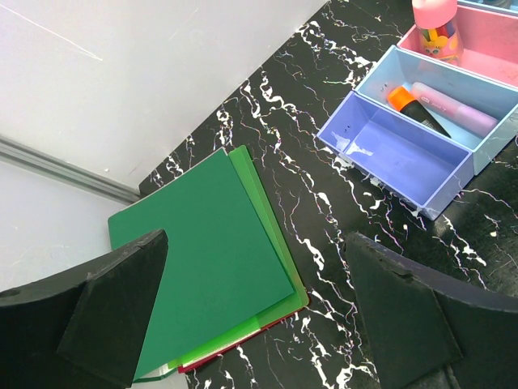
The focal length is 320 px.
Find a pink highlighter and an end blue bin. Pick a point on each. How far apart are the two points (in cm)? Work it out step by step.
Pink highlighter: at (466, 117), depth ≈ 37.5 cm
End blue bin: at (418, 164), depth ≈ 40.7 cm
Gap across the image ≈ 6.9 cm
Depth gap = 40.7 - 37.5 = 3.2 cm
Straight-line distance = sqrt(gap across the image^2 + depth gap^2) = sqrt(6.9^2 + 3.2^2) = 7.6 cm
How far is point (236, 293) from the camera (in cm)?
46.9
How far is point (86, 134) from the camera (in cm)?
60.7
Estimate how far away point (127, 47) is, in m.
0.525
